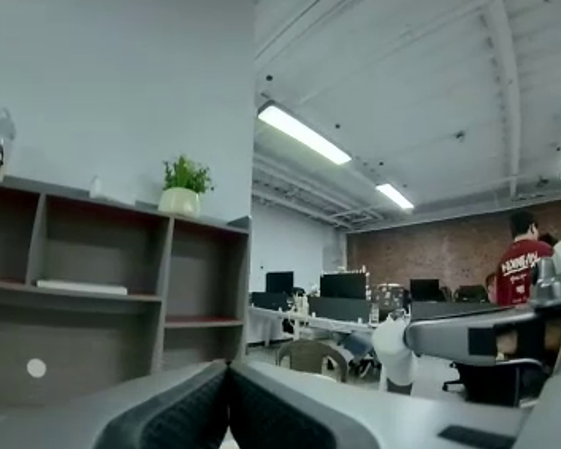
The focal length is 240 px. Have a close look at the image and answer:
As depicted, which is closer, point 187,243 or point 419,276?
point 187,243

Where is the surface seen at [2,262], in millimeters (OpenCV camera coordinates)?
(-645, 75, 318)

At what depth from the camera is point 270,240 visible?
473.2cm

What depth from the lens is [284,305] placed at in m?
3.427

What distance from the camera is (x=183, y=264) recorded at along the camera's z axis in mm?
679

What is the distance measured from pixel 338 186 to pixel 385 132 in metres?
1.570

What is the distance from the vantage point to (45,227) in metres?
0.385

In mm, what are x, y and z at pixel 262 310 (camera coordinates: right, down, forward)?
(-261, 1376, 3682)

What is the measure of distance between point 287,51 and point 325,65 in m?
0.371

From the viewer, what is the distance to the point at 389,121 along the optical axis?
2.726 meters

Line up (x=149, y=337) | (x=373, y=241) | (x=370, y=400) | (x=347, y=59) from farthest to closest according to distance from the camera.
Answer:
(x=373, y=241)
(x=347, y=59)
(x=149, y=337)
(x=370, y=400)

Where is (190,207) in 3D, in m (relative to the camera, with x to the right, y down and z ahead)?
(-0.236, -0.050, 0.602)

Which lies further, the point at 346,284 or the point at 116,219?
the point at 346,284

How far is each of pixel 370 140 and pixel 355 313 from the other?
2.154 m

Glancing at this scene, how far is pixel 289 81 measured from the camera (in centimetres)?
215.8

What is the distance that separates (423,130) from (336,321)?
2537 mm

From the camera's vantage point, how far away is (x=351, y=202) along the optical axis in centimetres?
497.3

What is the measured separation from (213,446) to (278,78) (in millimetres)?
2513

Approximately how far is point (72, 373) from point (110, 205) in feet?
1.508

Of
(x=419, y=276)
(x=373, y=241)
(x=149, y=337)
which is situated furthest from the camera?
(x=373, y=241)

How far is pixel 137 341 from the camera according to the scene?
532 millimetres

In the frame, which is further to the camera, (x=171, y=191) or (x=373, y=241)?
(x=373, y=241)

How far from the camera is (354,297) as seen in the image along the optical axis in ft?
8.780
